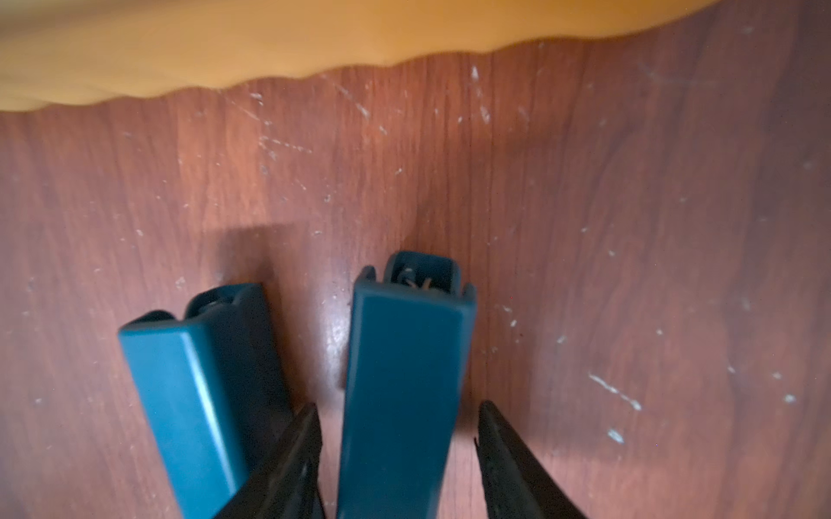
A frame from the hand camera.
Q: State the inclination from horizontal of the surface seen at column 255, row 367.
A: 85°
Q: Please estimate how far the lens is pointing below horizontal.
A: 76°
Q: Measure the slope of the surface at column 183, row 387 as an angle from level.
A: 0°
